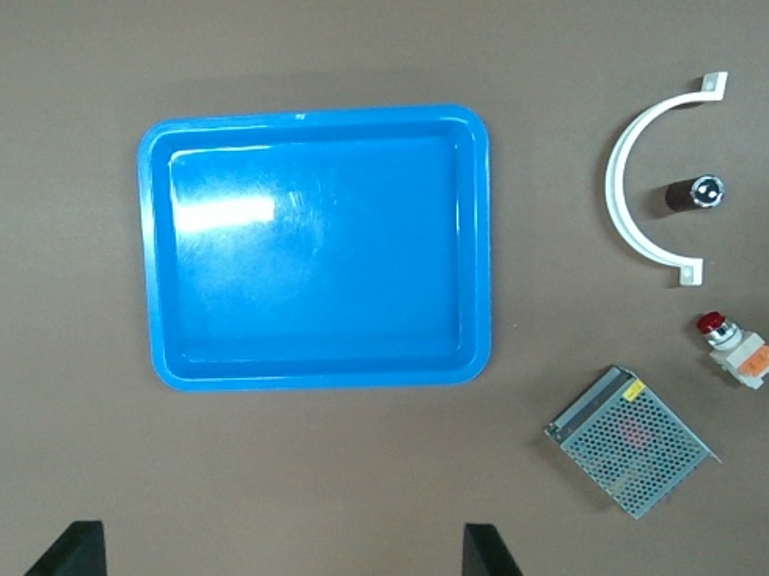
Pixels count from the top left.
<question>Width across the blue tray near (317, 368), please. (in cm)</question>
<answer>33.3cm</answer>
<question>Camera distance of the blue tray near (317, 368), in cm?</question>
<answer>61.7cm</answer>
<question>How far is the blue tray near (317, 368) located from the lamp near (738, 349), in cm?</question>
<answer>40.1cm</answer>
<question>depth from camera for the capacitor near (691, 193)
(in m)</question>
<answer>0.548m</answer>
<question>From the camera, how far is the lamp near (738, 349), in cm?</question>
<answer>56.9cm</answer>
